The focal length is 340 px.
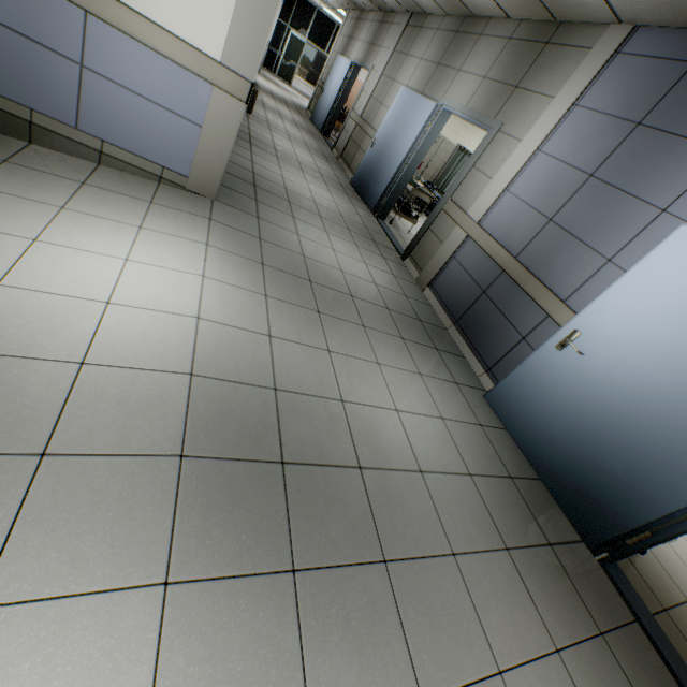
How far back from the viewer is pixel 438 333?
4.20 m

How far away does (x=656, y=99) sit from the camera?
2.99 meters

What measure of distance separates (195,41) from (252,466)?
3.36 m

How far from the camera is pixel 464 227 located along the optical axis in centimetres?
455

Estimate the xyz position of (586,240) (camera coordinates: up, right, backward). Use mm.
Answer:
(961, 2278, -3219)

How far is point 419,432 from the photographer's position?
261 cm

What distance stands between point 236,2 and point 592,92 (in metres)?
3.48

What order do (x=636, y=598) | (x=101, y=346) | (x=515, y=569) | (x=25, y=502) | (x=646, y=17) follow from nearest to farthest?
(x=25, y=502) < (x=101, y=346) < (x=515, y=569) < (x=636, y=598) < (x=646, y=17)

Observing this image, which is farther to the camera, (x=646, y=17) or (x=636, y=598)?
(x=646, y=17)

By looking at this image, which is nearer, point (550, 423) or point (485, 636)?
point (485, 636)

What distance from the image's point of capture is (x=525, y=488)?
2.79 metres

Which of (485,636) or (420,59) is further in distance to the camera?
(420,59)

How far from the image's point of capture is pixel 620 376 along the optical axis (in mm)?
2602

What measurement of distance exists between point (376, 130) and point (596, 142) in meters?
5.42

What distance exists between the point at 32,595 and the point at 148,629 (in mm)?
373

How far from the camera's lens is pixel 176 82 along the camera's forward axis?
2.96 metres

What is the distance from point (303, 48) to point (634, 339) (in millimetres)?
20507

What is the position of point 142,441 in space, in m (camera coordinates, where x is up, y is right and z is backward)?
(-0.44, -0.91, -1.56)

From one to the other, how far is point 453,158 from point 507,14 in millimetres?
4894

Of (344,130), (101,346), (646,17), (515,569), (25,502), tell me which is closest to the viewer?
(25,502)

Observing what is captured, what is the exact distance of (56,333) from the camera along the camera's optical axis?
5.83ft

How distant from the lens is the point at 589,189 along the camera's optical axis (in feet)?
10.8

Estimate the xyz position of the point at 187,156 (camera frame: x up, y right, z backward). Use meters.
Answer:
(1.83, -1.52, -3.35)
